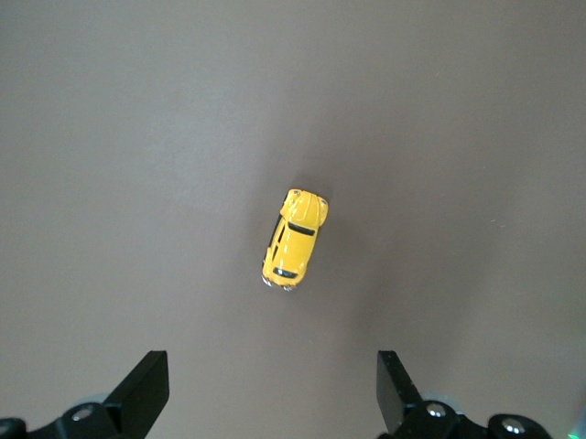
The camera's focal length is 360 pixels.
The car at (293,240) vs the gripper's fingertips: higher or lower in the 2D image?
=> higher
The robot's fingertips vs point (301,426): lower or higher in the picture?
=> higher
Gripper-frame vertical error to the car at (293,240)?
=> 2.7 centimetres up
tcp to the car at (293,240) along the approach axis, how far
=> 20.7 centimetres
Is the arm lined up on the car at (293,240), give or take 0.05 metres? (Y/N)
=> Y
